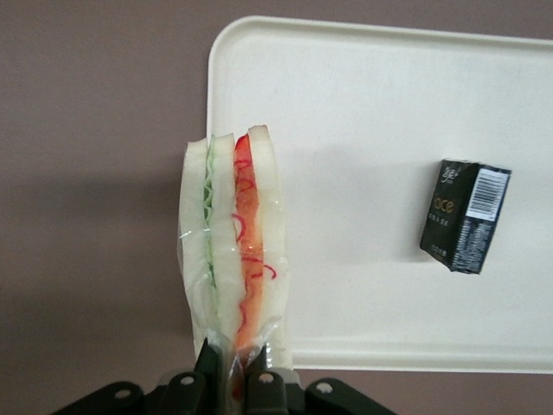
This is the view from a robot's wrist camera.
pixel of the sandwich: column 235, row 249
